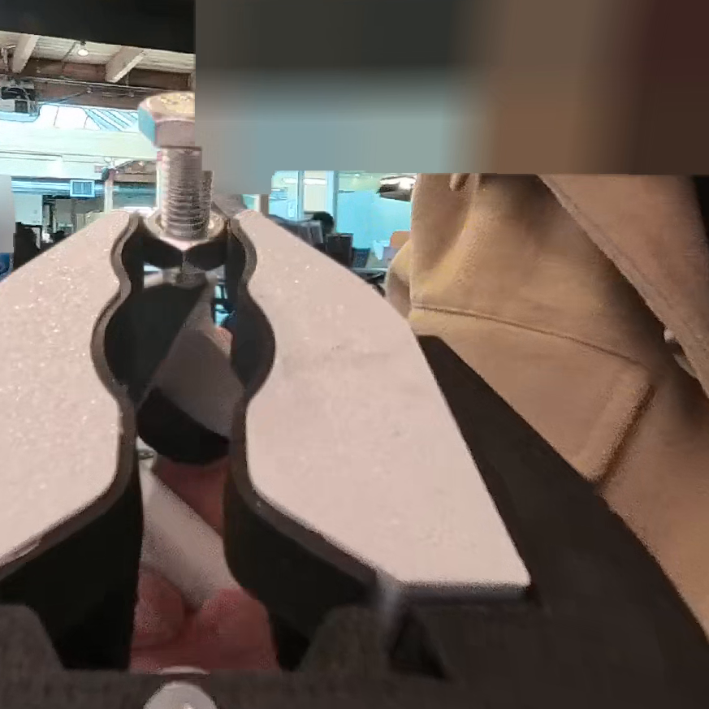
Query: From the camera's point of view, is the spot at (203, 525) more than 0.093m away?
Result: Yes
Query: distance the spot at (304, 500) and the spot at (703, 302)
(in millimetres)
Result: ~266mm
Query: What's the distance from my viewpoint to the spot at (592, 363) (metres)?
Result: ~0.332m
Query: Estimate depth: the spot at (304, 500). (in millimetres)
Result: ~74mm
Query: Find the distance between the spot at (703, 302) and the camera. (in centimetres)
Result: ~30.0cm
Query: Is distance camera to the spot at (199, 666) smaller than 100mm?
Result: No
